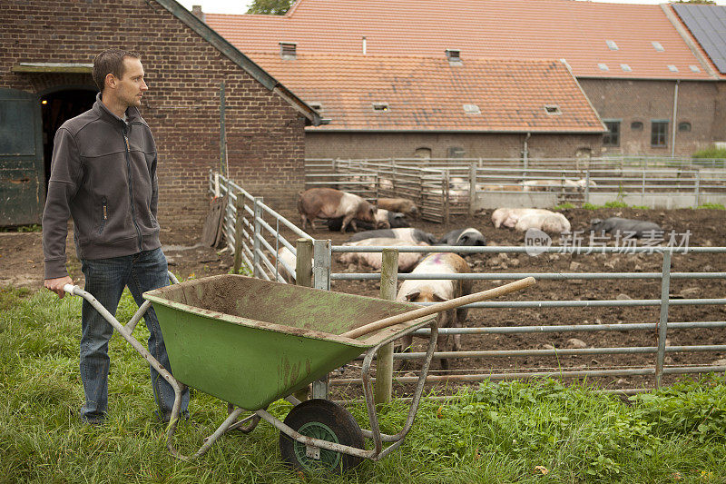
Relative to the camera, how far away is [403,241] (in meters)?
10.8

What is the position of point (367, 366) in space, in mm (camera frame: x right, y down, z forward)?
(22, 536, 2881)

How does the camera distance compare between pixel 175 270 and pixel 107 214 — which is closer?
pixel 107 214

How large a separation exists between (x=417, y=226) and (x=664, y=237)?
17.3 ft

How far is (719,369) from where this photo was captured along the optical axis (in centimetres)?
500

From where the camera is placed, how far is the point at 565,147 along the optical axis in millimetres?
27562

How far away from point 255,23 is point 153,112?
755 inches

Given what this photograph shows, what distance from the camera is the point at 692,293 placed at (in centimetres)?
825

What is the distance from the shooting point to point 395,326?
3283mm

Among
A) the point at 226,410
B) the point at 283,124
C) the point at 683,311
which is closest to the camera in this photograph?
the point at 226,410

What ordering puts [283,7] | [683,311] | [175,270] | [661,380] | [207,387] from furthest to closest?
[283,7] > [175,270] > [683,311] > [661,380] > [207,387]

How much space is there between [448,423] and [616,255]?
8.07 meters

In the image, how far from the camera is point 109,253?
369 centimetres

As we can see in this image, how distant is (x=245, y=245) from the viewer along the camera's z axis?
8617mm

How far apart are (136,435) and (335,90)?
23.2 m

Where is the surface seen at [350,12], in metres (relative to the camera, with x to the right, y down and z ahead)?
(-0.61, -11.44, 33.28)

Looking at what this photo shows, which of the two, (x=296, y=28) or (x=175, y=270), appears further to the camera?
(x=296, y=28)

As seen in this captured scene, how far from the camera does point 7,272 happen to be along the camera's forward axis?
8.77m

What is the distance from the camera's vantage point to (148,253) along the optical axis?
3898 mm

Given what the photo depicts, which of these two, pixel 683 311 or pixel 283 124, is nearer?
pixel 683 311

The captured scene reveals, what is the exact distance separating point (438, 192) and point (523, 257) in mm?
5962

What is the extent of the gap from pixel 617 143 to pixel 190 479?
120 ft

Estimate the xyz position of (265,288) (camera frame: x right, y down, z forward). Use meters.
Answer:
(-0.57, 0.27, 3.93)
